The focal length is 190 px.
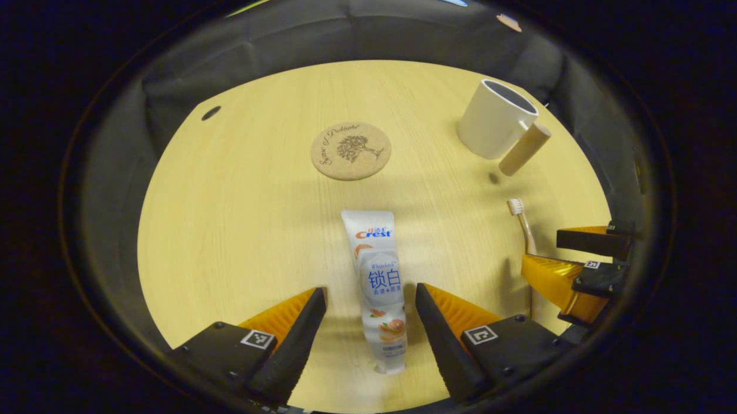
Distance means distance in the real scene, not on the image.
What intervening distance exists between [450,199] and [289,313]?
0.18 m

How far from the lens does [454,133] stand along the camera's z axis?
0.22m

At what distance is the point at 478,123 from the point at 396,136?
0.338 ft

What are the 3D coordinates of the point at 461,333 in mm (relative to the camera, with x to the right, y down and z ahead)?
(50, 77, 70)

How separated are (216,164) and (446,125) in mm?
327

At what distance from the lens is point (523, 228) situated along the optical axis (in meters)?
0.17

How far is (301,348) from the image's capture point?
0.07 metres

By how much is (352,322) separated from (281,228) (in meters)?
0.12

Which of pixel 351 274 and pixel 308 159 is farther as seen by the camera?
pixel 308 159

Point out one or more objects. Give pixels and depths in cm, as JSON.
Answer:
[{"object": "worktop", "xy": [237, 208], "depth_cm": 17.1}, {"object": "toothpaste", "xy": [376, 284], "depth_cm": 12.6}, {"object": "coaster", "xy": [350, 150], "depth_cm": 19.4}]

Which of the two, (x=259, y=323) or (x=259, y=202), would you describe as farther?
(x=259, y=202)

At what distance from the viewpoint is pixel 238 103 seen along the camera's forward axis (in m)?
0.25

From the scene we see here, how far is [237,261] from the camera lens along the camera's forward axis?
14.9cm

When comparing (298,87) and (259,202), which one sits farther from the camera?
(298,87)

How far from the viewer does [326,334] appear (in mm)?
130

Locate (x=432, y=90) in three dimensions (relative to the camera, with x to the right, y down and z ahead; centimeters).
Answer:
(11.5, -23.8, 26.2)

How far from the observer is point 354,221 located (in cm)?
15.0

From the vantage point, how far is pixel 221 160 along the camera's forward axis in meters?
0.20
